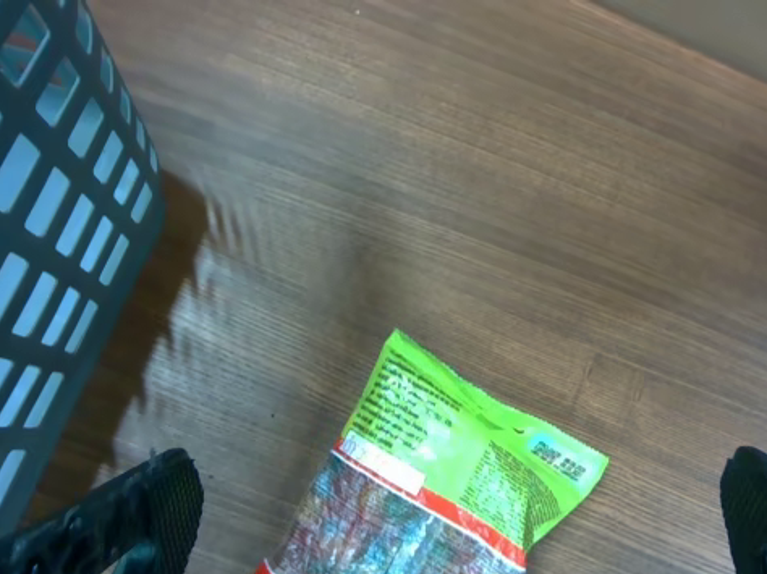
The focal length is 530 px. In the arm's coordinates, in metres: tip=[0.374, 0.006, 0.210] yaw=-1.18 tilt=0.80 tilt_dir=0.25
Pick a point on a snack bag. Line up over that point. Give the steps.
Snack bag: at (453, 477)
Where the gripper would land: (407, 475)
Error right in the image ≈ 0.024 m
Error up in the image ≈ -0.001 m
Image right, in the arm's axes = (cos(yaw), sin(yaw)) = (cos(-1.18), sin(-1.18)) = (0.381, -0.925)
Image up, in the arm's axes = (-sin(yaw), cos(yaw)) = (0.925, 0.381)
Move = error right × image right + error up × image up = 0.024 × (0.381, -0.925) + (-0.001) × (0.925, 0.381) = (0.008, -0.023) m
Goal = tip + move = (0.374, 0.006) + (0.008, -0.023) = (0.382, -0.017) m
Distance to move = √(0.008² + (-0.023)²) = 0.024 m
Lined up already (within 0.02 m)? 0.024 ≥ 0.02, so no
